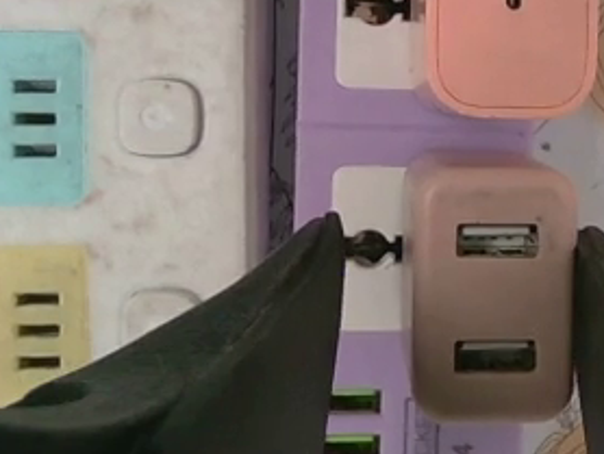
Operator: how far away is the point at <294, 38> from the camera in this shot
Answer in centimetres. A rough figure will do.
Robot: Roughly 19 centimetres
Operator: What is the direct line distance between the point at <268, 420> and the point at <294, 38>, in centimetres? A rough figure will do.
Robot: Roughly 10 centimetres
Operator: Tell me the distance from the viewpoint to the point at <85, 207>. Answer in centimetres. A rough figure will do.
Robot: Roughly 18 centimetres
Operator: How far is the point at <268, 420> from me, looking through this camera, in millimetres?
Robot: Roughly 102 millimetres
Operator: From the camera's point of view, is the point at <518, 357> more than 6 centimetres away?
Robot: Yes
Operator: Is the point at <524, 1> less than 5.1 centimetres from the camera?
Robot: No
